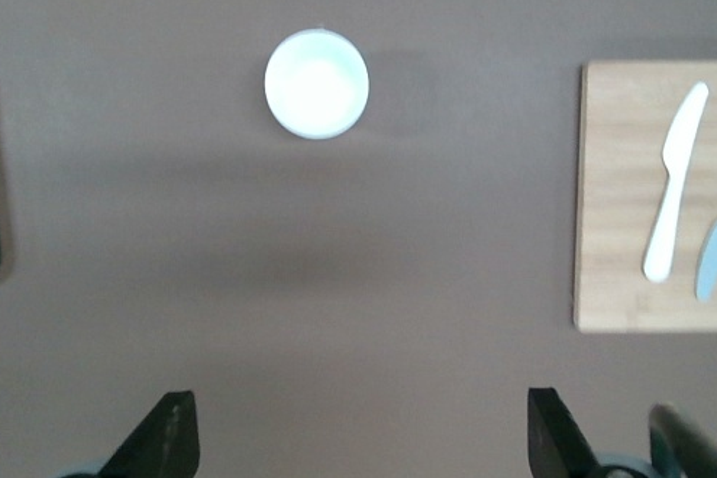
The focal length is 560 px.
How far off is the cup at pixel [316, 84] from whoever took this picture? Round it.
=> About 0.43 meters
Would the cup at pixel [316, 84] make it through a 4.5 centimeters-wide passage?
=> Nope
